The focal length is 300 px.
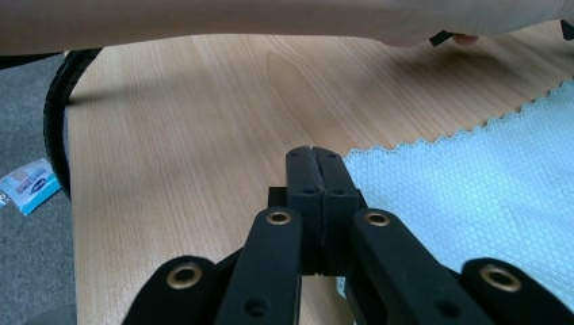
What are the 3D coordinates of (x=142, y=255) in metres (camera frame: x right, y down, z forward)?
(-0.065, 0.042, 0.133)

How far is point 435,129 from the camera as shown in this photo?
171 millimetres

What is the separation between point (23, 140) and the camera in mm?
990

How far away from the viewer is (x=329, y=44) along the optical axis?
22.1 cm

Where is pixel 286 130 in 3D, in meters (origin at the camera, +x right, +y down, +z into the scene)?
(0.000, -0.019, 0.173)

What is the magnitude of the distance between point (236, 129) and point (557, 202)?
0.557 feet

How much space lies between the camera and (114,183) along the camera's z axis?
0.509 feet

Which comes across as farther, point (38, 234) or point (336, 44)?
point (38, 234)

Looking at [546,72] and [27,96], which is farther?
[27,96]

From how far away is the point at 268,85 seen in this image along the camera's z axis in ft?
0.640

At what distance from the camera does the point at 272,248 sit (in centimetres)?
6.3

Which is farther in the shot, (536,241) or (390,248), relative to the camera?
(536,241)

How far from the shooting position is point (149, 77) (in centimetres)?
20.3

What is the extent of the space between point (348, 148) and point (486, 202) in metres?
0.073

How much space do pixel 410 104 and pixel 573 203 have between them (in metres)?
0.093

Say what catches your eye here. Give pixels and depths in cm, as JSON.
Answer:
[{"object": "cloth", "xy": [473, 203], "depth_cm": 14.4}]

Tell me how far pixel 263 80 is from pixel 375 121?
3.10 inches

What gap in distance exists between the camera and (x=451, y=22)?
16.5 cm
